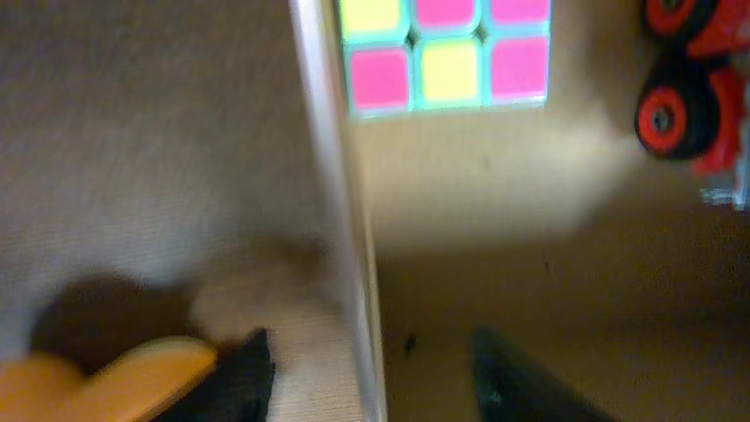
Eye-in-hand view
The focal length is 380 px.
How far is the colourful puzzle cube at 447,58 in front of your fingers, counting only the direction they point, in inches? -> 1.5 inches
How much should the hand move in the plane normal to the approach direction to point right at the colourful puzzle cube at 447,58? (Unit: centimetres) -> right 2.0 centimetres and up 6.5 centimetres
